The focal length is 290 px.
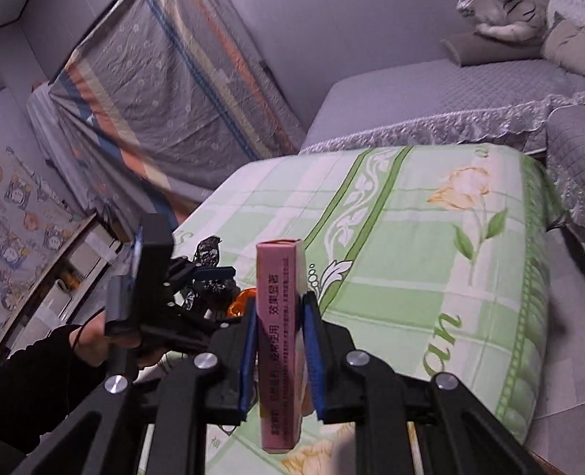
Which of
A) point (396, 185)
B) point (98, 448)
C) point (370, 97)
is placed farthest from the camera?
point (370, 97)

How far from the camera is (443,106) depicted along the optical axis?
87.6 cm

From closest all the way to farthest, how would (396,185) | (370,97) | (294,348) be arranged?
(294,348) < (396,185) < (370,97)

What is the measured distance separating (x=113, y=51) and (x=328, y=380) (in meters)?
1.960

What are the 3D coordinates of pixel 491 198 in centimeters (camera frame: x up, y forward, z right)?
(5.1, 32.2, 26.6)

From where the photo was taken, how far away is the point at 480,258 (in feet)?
0.889

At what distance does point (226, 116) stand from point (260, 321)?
1.555 m

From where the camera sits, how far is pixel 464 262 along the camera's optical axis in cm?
27.8

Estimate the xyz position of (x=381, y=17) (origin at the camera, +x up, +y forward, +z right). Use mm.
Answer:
(1310, 1333, 551)

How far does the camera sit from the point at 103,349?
0.974 ft

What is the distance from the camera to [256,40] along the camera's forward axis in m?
1.597

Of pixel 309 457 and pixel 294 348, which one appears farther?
pixel 309 457

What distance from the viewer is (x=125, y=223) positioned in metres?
2.265

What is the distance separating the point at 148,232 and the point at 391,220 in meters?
0.302

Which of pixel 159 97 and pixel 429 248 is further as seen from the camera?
pixel 159 97

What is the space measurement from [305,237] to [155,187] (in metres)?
1.797

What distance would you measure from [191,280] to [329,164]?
0.368 meters

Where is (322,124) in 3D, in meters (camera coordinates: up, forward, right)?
(0.476, 1.175, 0.133)

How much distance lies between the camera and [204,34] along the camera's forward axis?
1164 mm

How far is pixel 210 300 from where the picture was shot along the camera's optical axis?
0.403 meters

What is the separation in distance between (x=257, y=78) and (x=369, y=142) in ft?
2.636

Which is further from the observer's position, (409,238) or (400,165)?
(400,165)

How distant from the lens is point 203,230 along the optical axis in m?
0.620
